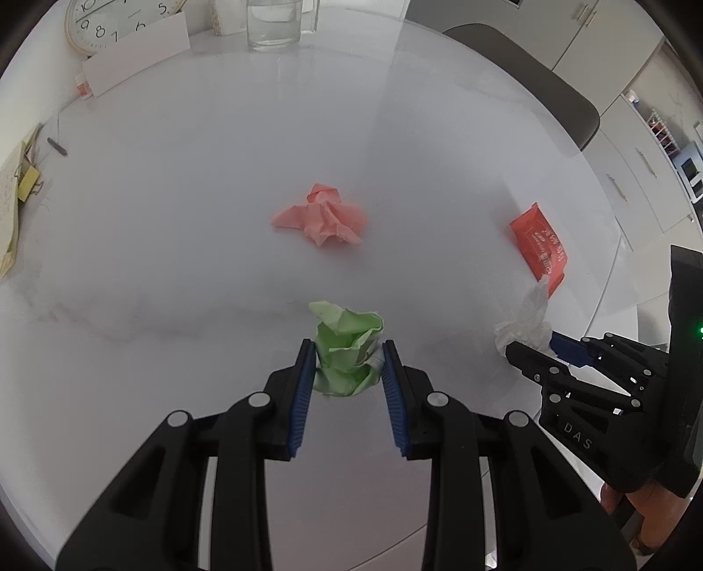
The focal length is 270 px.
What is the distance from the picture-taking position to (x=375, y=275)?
18.0 centimetres

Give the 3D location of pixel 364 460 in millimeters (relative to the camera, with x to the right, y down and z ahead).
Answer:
(11, 107, 141)

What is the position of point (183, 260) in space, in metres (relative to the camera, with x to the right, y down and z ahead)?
(-0.112, -0.018, 0.163)

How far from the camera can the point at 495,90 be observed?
32.4 centimetres

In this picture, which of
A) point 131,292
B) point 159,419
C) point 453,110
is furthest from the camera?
point 453,110

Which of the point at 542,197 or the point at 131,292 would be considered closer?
the point at 131,292

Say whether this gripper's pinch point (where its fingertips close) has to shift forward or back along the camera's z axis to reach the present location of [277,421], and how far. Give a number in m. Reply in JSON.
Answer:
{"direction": "back", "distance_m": 0.063}

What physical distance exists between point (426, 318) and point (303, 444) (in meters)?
0.11

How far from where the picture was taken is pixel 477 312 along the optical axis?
0.600ft

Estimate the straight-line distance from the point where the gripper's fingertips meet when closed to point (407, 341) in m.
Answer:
0.06

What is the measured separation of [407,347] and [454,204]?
0.13m

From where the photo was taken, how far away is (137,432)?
0.12m

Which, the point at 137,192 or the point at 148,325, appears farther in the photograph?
the point at 137,192

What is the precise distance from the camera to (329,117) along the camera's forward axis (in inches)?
8.82

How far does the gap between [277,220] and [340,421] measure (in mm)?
135

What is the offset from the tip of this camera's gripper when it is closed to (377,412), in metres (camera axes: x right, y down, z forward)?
(0.019, 0.042, 0.022)

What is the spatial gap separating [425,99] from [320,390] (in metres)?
0.33

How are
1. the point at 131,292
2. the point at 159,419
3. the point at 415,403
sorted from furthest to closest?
1. the point at 131,292
2. the point at 159,419
3. the point at 415,403

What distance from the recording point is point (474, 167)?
0.23 m

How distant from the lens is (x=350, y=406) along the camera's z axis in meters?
0.15

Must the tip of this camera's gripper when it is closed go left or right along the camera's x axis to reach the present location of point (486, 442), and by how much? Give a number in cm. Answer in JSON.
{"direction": "right", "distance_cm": 3.9}

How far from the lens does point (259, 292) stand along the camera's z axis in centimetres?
16.5

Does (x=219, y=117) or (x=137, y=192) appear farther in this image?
(x=219, y=117)

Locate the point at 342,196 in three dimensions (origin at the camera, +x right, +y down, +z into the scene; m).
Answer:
(-0.002, -0.068, 0.196)

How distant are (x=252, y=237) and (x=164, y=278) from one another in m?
0.07

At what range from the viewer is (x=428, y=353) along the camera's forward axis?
168 millimetres

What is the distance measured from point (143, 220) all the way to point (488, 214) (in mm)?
294
